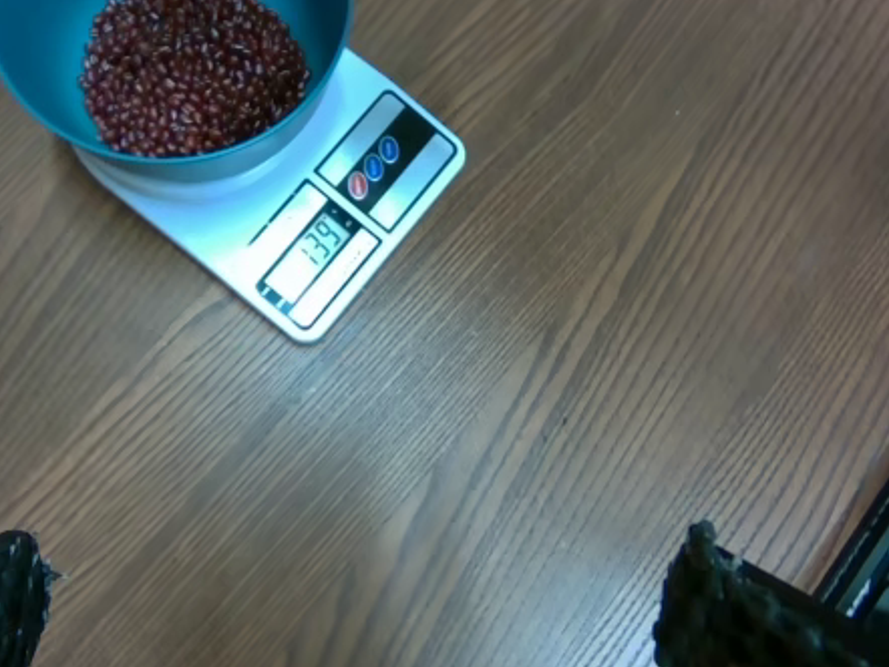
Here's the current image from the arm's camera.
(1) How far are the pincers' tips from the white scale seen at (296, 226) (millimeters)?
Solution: approx 287 millimeters
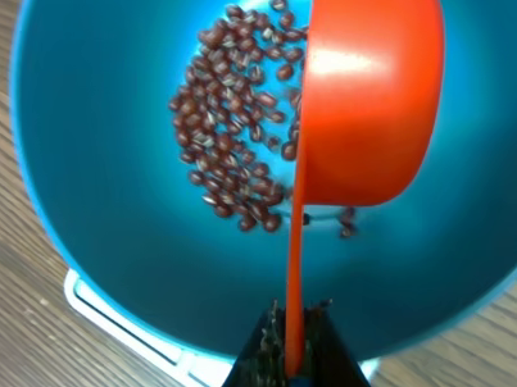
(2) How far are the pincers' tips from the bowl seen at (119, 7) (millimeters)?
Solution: approx 130 millimeters
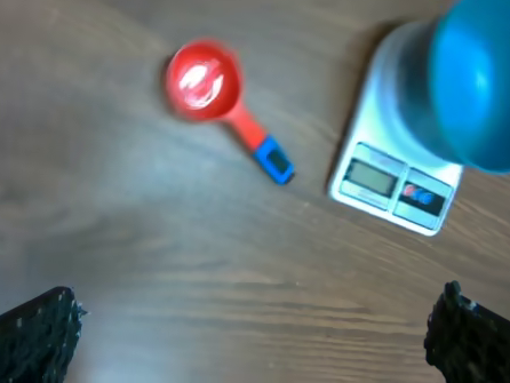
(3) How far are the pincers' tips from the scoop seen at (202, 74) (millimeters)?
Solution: approx 261 millimeters
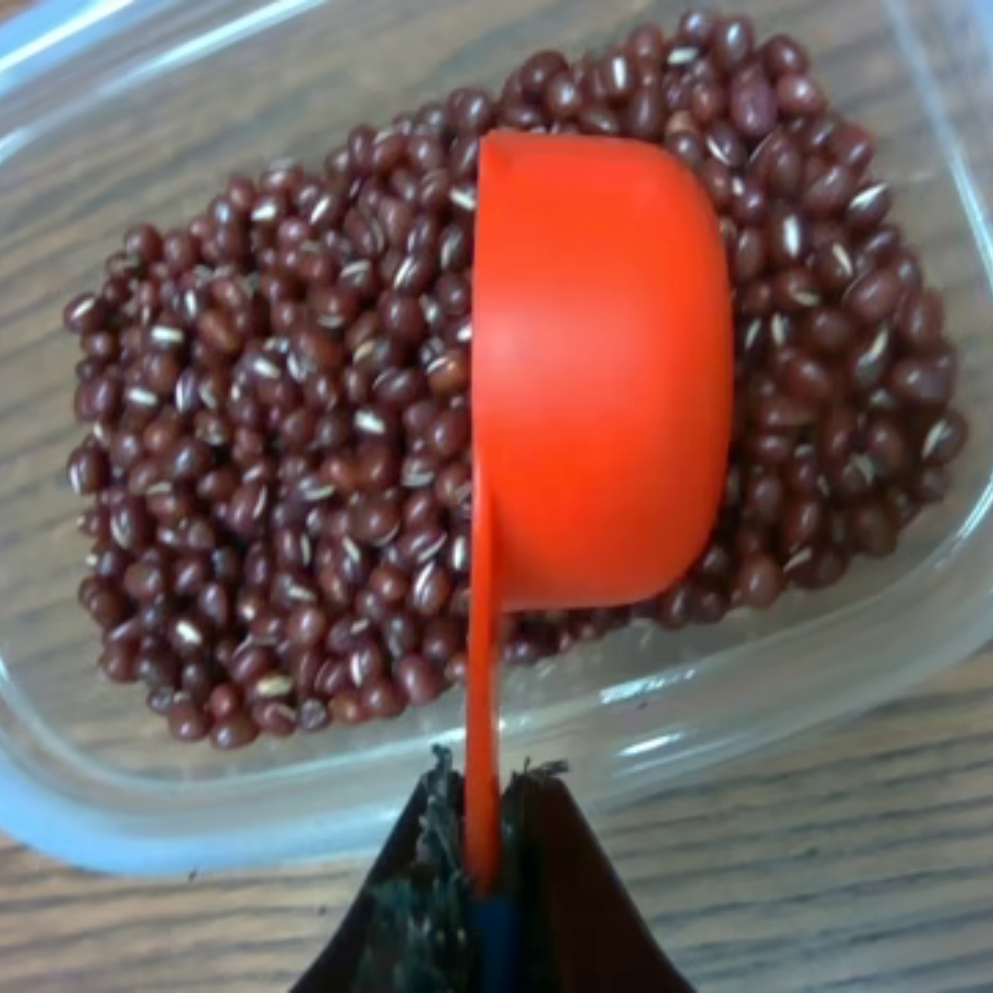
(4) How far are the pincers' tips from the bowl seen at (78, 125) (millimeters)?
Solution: approx 185 millimeters
